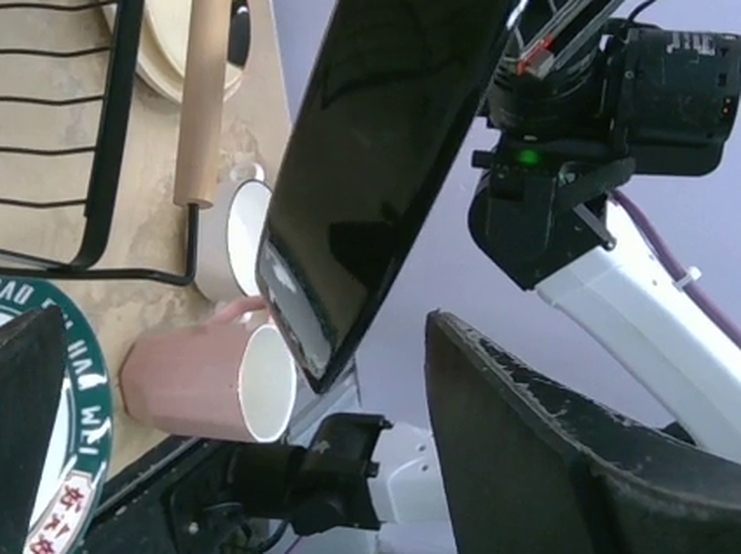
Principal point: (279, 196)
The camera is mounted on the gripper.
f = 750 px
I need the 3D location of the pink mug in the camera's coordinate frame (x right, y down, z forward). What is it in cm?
-5.0, 12.0, 51.6
